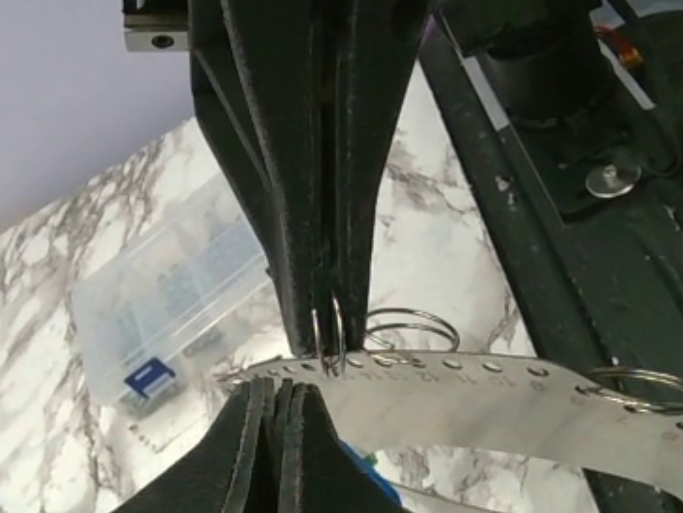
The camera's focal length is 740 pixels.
Find the depth of pixel (379, 230). I need it in inches.

20.1 inches

Give me the depth of pixel (229, 93). I need it in inches.

7.0 inches

Of pixel (2, 124) and pixel (327, 363), which one is farther from the camera?

pixel (2, 124)

Find the distance between pixel (12, 202) and the camera. I need it in inches.

33.2 inches

depth of pixel (115, 395) relative to pixel (408, 68), how much more
I need it in inches.

12.9 inches

How far is it from pixel (229, 93) over to pixel (12, 202) (inches)?

29.7 inches

